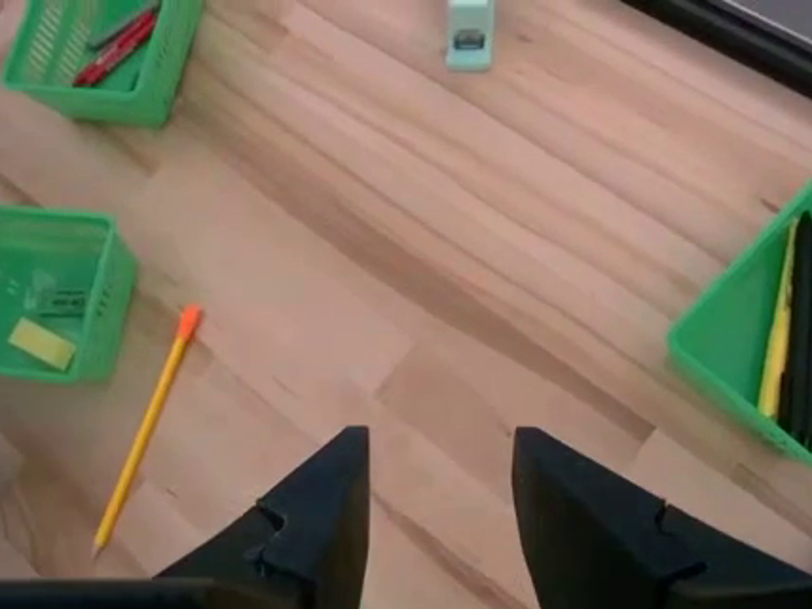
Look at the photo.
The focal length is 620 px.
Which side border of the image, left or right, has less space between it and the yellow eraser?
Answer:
left
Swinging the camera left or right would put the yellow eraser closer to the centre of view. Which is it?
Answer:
left
